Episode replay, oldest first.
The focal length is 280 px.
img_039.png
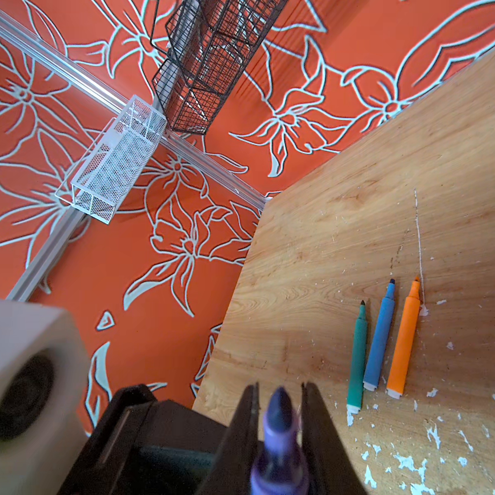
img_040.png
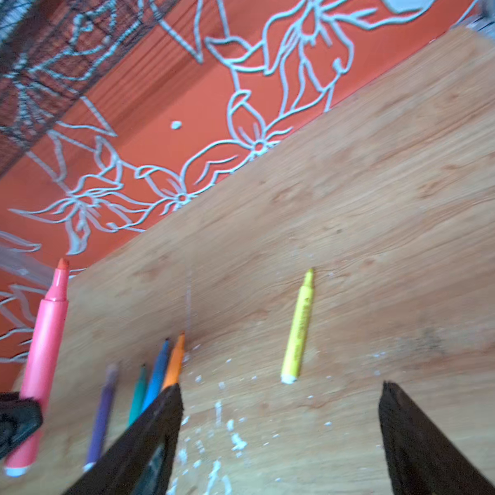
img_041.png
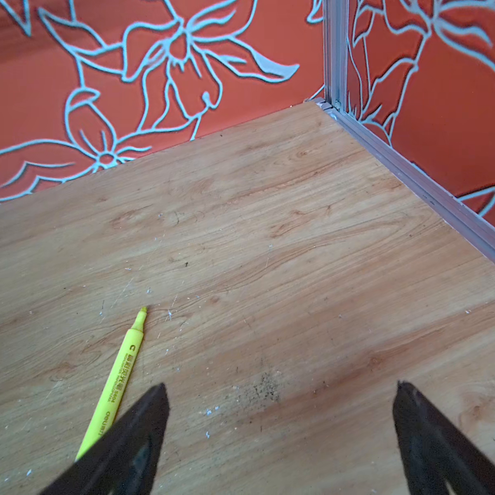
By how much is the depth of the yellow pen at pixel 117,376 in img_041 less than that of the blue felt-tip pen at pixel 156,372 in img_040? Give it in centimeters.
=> 15.6 centimetres
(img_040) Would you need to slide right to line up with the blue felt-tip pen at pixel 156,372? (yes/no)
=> no
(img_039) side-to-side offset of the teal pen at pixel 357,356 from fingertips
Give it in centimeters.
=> right by 9.5 centimetres
